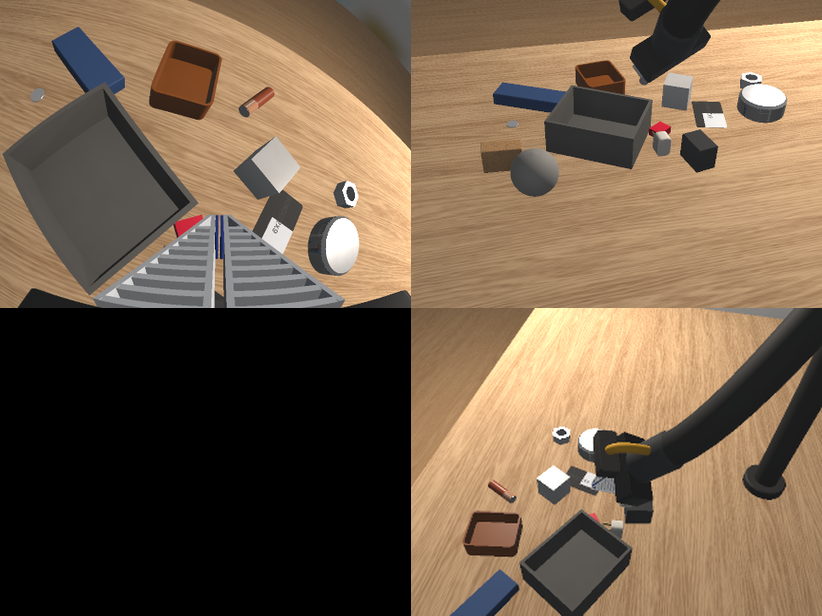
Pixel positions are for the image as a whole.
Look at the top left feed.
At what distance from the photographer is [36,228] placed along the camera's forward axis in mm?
180

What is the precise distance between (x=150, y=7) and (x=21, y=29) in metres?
0.231

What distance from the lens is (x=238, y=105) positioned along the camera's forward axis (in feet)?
0.999

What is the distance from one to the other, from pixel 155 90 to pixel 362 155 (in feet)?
1.294

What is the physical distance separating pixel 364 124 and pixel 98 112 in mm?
502

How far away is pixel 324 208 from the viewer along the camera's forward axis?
292 mm

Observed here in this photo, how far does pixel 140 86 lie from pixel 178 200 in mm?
157

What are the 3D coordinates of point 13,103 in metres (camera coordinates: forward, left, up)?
(0.212, 0.251, 0.074)

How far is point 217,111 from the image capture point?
290 mm

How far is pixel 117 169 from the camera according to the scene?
8.89 inches

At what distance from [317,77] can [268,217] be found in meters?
0.314

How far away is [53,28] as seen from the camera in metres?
0.264

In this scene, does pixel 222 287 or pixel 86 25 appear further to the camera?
pixel 86 25

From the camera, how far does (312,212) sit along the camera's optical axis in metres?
0.283

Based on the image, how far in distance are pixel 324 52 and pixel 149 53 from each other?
7.580 ft

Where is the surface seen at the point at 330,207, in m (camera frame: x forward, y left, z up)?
(0.297, -0.192, -0.079)

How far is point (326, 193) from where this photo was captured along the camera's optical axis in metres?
0.303

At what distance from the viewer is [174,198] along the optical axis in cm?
21.7

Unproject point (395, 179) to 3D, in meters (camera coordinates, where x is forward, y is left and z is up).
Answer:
(0.390, -0.448, -0.047)
